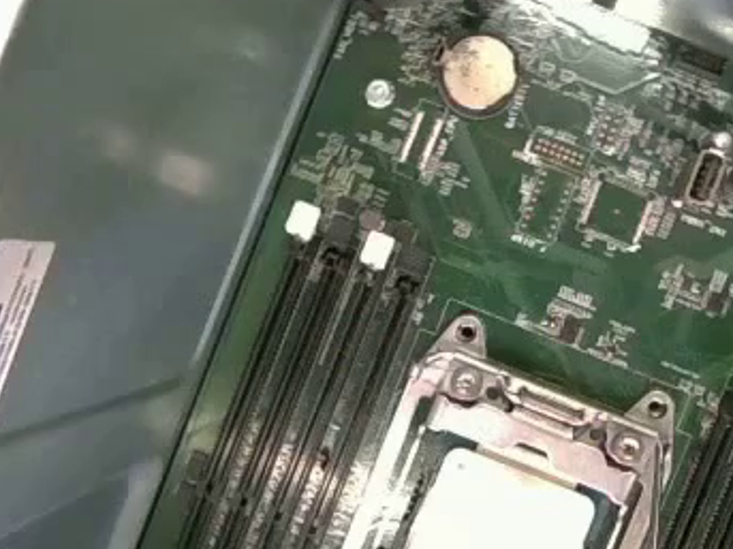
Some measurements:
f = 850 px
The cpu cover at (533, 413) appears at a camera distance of 22 centimetres.
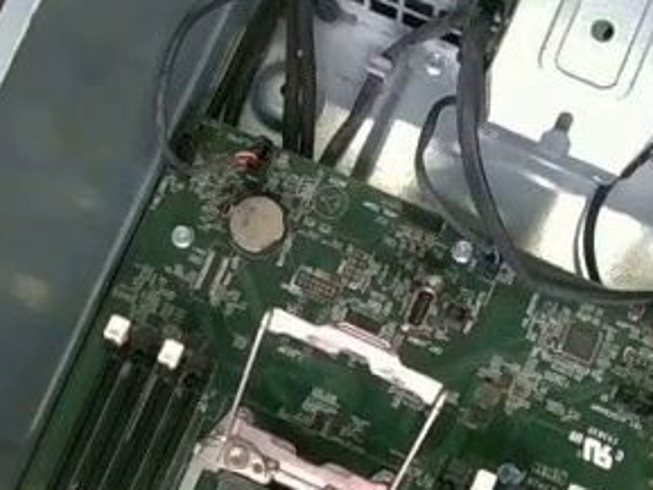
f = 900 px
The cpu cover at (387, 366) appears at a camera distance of 27 centimetres.
